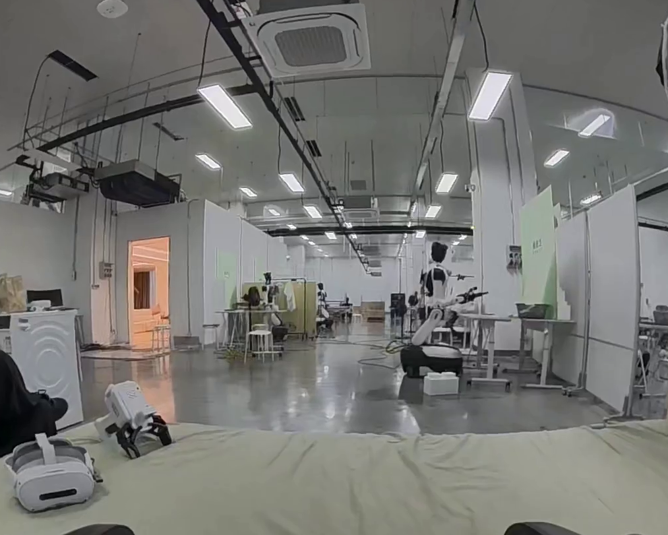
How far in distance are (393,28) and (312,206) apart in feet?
12.781

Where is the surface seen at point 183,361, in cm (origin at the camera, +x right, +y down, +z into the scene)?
(-233.8, 139.4, 534.6)

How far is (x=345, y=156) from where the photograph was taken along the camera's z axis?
7.874m

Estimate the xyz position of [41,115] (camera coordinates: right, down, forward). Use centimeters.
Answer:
(-542.3, -328.7, 544.8)

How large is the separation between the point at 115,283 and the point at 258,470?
298.11 inches

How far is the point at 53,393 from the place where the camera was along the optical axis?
1938mm

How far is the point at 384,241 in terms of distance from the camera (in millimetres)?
7263

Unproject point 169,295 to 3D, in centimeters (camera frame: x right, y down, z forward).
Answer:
(-323.2, 46.0, 690.1)

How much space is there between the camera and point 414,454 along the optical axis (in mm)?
802

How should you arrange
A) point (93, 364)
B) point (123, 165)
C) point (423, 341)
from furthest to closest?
point (123, 165) > point (93, 364) > point (423, 341)

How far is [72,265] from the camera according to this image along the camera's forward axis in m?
6.508

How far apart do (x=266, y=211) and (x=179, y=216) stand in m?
1.796

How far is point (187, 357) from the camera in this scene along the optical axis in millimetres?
5750

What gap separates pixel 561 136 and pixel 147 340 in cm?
899.2

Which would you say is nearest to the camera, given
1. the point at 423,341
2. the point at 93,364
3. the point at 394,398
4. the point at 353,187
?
the point at 394,398

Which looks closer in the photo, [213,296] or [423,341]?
[423,341]

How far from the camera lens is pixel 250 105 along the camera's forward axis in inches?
239.23

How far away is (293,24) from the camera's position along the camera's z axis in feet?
9.453

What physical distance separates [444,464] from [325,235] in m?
6.808

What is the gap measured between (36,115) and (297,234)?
19.172 ft

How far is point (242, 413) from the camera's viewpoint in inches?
114.27

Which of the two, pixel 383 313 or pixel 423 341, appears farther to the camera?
pixel 383 313
